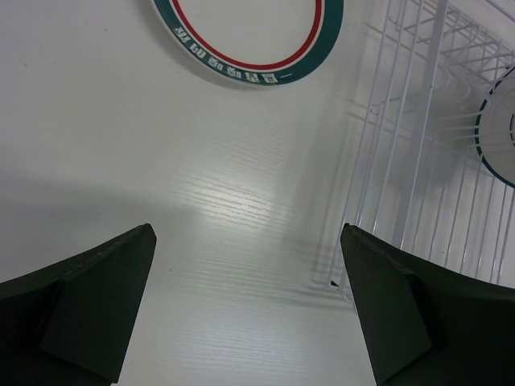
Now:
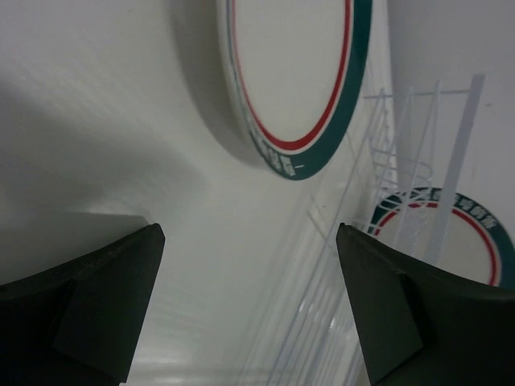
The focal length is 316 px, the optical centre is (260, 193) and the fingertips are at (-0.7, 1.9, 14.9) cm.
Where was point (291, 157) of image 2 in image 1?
[281, 72]
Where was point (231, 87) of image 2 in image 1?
[180, 45]
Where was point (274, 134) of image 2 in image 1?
[260, 63]
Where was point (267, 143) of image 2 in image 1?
[246, 70]
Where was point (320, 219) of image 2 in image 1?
[377, 118]
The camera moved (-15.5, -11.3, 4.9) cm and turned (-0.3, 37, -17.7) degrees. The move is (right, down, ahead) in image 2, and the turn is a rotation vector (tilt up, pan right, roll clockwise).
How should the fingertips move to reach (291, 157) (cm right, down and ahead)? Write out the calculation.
Match in image 1: (281, 72)
Lens distortion: small
With the camera's turn undone = (281, 72) rotated by (0.3, -37, 17.7) degrees = (104, 31)
Parallax in x = 104 − 291 = -187 px
Pixels from centre = 104 − 260 = -156 px
Depth = (focal length × move right − pixels from centre × move ahead) ÷ parallax = (316 × (-15.5) − (-156) × 4.9) ÷ (-187) = (-4898 − (-764.4)) ÷ (-187) = -4133.6 ÷ (-187) = 22.1 cm
Right of the camera = (x − centre x) × depth ÷ focal length = (291 − 260) × 22.1 ÷ 316 = 2.2 cm
Down from the camera = (y − centre y) × depth ÷ focal length = (157 − 193) × 22.1 ÷ 316 = -2.5 cm
Offset = (right, down, depth) − fingertips = (2.2, -2.5, 22.1) − (-0.7, 1.9, 14.9) = (2.9, -4.4, 7.2) cm
Between the fingers? no
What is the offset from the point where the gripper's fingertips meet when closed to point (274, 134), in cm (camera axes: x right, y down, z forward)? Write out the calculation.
Match in image 1: (260, 63)
Lens distortion: small
With the camera's turn undone = (260, 63) rotated by (0.3, -37, 17.7) degrees = (81, 7)
Parallax in x = 81 − 274 = -193 px
Pixels from centre = 81 − 260 = -179 px
Depth = (focal length × move right − pixels from centre × move ahead) ÷ parallax = (316 × (-15.5) − (-179) × 4.9) ÷ (-193) = (-4898 − (-877.1)) ÷ (-193) = -4020.9 ÷ (-193) = 20.8 cm
Right of the camera = (x − centre x) × depth ÷ focal length = (274 − 260) × 20.8 ÷ 316 = 0.9 cm
Down from the camera = (y − centre y) × depth ÷ focal length = (134 − 193) × 20.8 ÷ 316 = -3.9 cm
Offset = (right, down, depth) − fingertips = (0.9, -3.9, 20.8) − (-0.7, 1.9, 14.9) = (1.6, -5.8, 5.9) cm
Between the fingers? no
